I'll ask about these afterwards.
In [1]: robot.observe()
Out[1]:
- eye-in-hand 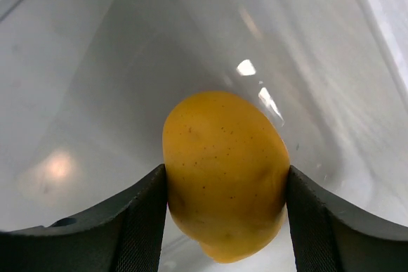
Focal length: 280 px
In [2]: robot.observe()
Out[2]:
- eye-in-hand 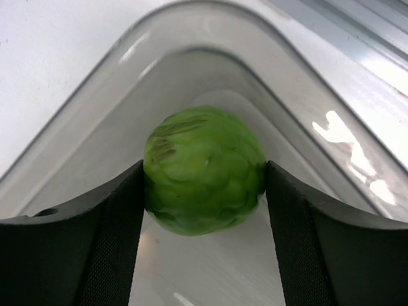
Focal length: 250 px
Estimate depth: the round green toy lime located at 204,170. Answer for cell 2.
around 117 millimeters
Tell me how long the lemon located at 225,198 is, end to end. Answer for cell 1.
around 89 millimeters
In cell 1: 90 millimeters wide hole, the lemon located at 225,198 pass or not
yes
